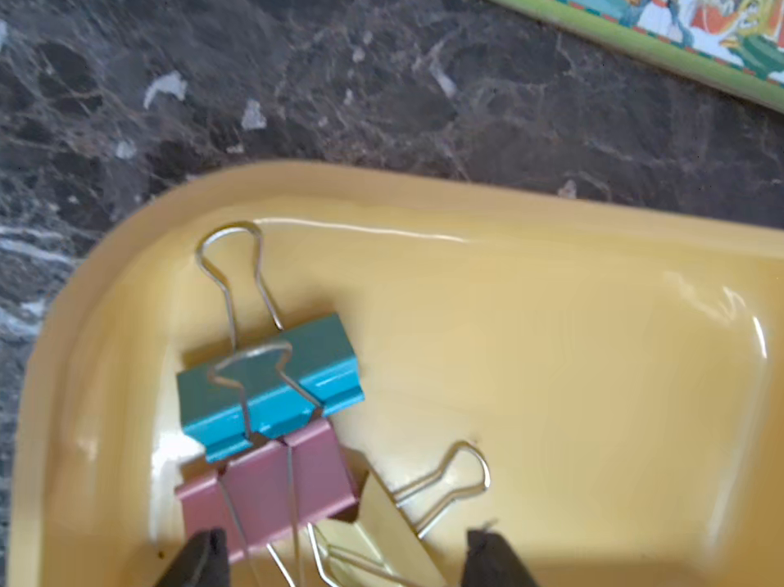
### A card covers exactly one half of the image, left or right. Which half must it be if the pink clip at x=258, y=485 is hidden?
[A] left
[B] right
A

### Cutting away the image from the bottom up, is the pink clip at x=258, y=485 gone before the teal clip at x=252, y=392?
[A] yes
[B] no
A

